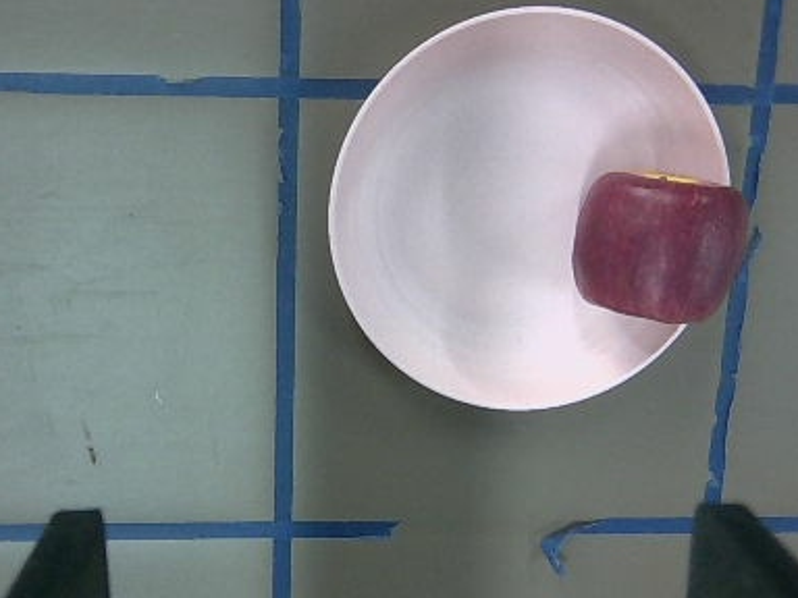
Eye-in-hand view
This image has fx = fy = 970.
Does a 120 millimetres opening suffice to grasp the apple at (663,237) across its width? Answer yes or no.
Yes.
